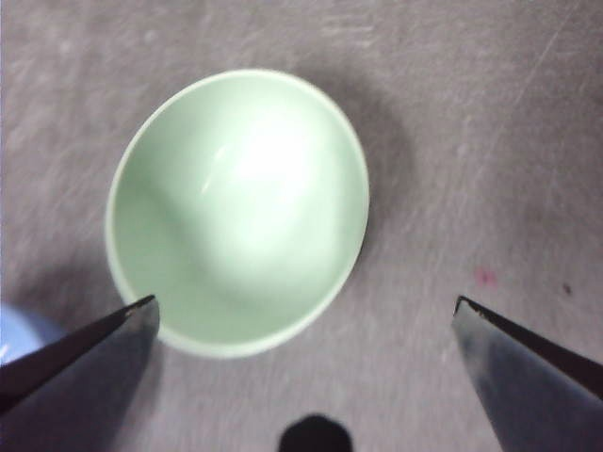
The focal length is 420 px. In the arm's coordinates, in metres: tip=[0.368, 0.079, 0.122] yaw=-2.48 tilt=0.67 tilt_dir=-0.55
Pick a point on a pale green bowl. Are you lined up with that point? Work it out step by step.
Pale green bowl: at (237, 209)
Spot straight below the gripper: (358, 318)
Offset right in the picture ≈ -0.074 m
Offset up in the picture ≈ 0.066 m
Picture right, in the arm's axes = (cos(yaw), sin(yaw)) = (cos(-2.48), sin(-2.48)) = (-0.789, -0.614)
Picture up, in the arm's axes = (-sin(yaw), cos(yaw)) = (0.614, -0.789)
Move = offset right × picture right + offset up × picture up = -0.074 × (-0.789, -0.614) + 0.066 × (0.614, -0.789) = (0.099, -0.007) m
Target = tip + move = (0.368, 0.079) + (0.099, -0.007) = (0.467, 0.072) m
Length of the move = √(0.099² + (-0.007)²) = 0.099 m
Lined up (within 0.02 m)? 0.099 ≥ 0.02, so no
